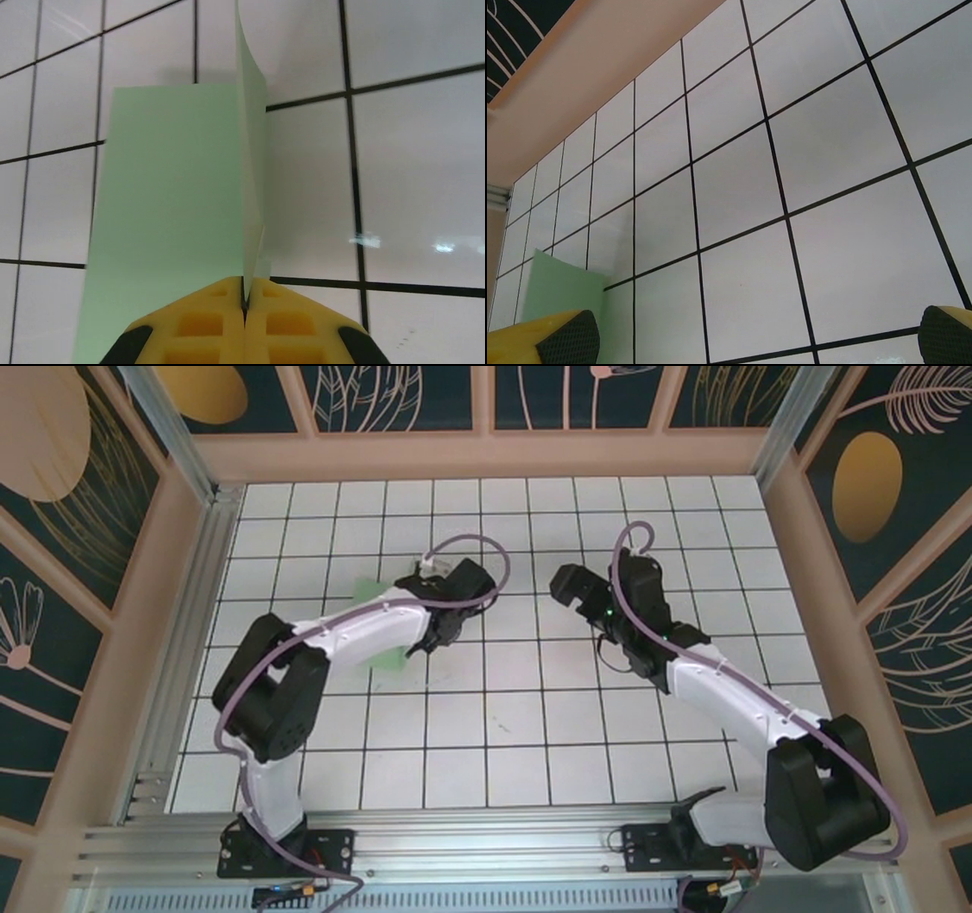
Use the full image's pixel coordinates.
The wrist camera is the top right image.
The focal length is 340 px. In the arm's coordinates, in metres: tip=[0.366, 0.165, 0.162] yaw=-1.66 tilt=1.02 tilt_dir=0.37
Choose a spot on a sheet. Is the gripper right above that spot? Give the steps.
Sheet: at (561, 284)
Going straight down, the gripper lands at: (907, 334)
Gap right in the picture ≈ -0.325 m
Gap up in the picture ≈ 0.059 m
Picture right, in the arm's axes = (cos(yaw), sin(yaw)) = (cos(-1.66), sin(-1.66)) = (-0.089, -0.996)
Picture up, in the arm's axes = (-sin(yaw), cos(yaw)) = (0.996, -0.089)
Move = gap right * picture right + gap up * picture up = -0.325 * (-0.089, -0.996) + 0.059 * (0.996, -0.089) = (0.088, 0.318) m
New position = tip + move = (0.366, 0.165) + (0.088, 0.318) = (0.454, 0.483) m
Distance to move = sqrt(0.088^2 + 0.318^2) = 0.330 m
Lined up (within 0.02 m)? 0.330 >= 0.02, so no
